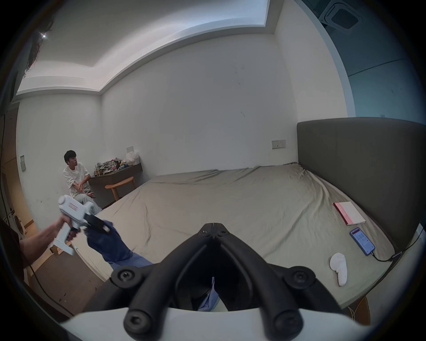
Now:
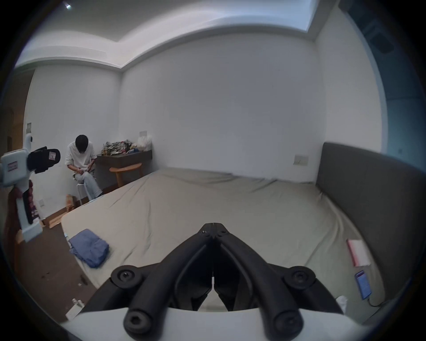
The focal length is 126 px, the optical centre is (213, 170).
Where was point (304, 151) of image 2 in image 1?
[280, 135]
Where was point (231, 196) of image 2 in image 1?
[217, 187]
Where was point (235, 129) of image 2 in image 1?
[212, 128]
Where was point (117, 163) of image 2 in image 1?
[110, 180]
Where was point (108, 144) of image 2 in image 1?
[99, 165]
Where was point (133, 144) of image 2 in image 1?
[122, 161]
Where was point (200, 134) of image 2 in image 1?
[181, 139]
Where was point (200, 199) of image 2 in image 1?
[189, 195]
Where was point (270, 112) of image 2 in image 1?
[241, 106]
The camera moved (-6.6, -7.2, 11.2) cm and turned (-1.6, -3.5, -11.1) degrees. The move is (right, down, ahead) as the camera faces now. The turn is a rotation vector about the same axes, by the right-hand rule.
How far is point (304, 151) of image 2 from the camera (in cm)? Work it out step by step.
In image 1: (280, 135)
Lens distortion: too large to triangulate
Estimated depth: about 115.3 cm
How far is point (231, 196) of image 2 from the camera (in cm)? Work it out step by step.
In image 1: (217, 187)
Lens distortion: small
Without the rotation = (217, 187) rotated by (1.6, 3.5, 11.1) degrees = (222, 185)
Shift in y = 185 - 196 = -11 px
Pixels from centre = 185 - 170 = 15 px
Depth = (focal length * move down - pixels from centre * move ahead) / shift = (126 * (-7.2) - 15 * 11.2) / (-11) = (-907.2 - 168) / (-11) = -1075.2 / (-11) = 97.7 cm
